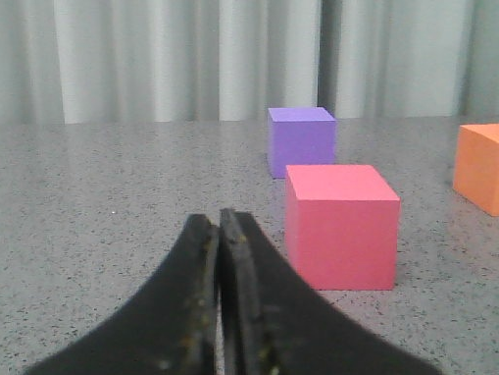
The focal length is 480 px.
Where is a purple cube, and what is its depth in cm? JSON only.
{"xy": [302, 133], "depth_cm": 47.2}
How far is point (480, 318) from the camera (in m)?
0.271
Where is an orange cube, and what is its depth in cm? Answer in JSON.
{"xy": [492, 171], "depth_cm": 39.3}
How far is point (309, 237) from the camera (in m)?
0.291
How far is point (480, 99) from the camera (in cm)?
75.6
